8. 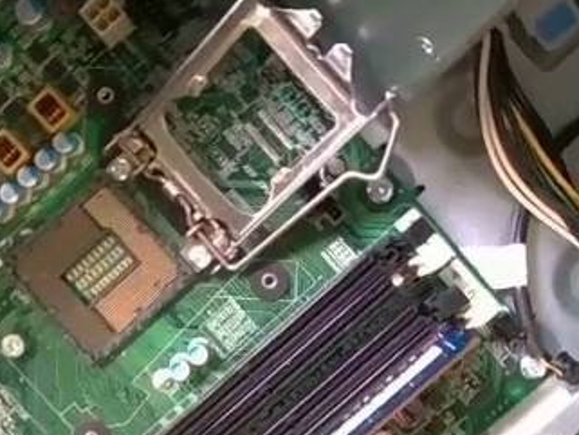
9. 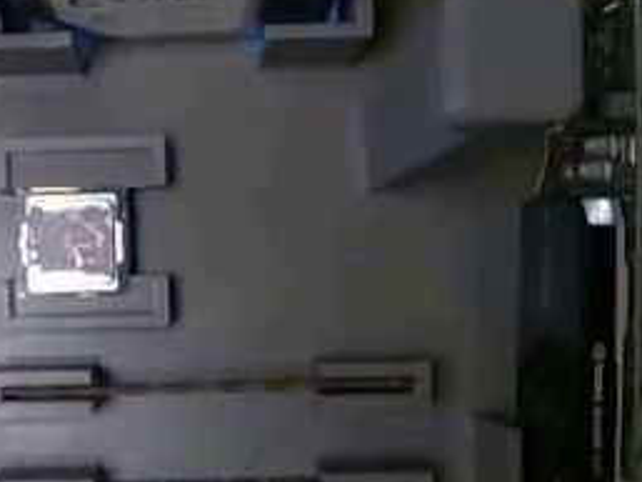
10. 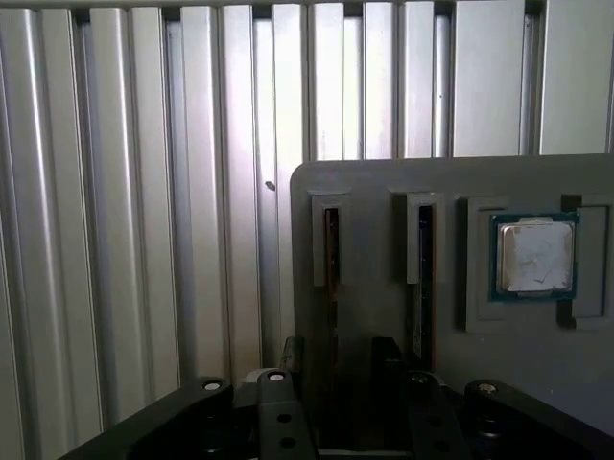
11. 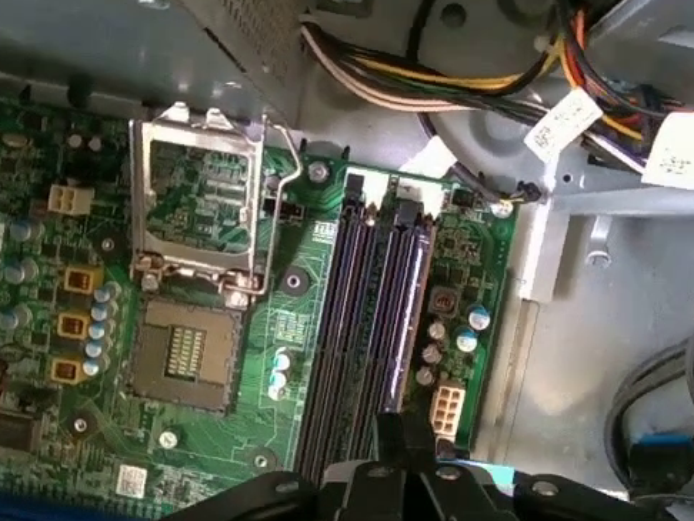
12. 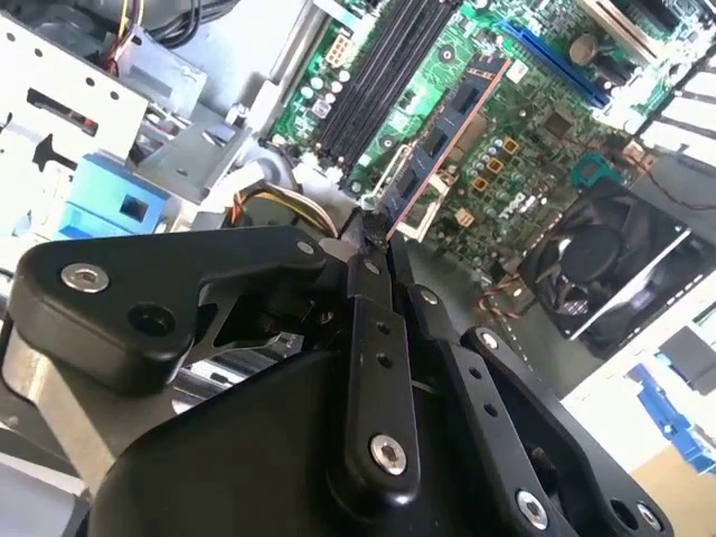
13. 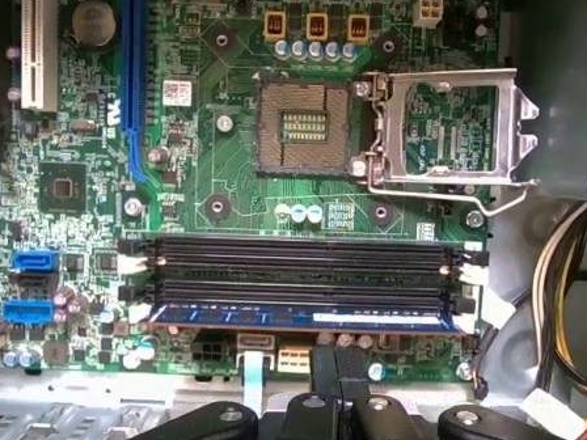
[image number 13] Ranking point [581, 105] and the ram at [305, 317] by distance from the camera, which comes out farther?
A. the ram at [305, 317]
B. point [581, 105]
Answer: A
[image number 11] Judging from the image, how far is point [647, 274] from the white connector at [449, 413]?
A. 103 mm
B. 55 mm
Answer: A
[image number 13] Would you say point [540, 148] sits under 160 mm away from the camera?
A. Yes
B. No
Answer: B
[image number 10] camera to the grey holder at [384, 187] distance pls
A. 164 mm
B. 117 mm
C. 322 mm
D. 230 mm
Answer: A
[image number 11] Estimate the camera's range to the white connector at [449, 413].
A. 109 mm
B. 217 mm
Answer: B
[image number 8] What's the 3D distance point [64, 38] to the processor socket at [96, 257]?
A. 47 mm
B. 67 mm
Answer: B
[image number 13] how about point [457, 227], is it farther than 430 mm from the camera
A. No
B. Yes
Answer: A
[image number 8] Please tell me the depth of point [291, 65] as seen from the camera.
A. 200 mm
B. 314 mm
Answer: A
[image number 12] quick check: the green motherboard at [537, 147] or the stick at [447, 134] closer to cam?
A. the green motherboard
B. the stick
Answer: B
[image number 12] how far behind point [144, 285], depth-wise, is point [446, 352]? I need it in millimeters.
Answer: 21 mm
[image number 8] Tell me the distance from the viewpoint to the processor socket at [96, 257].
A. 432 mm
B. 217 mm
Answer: B
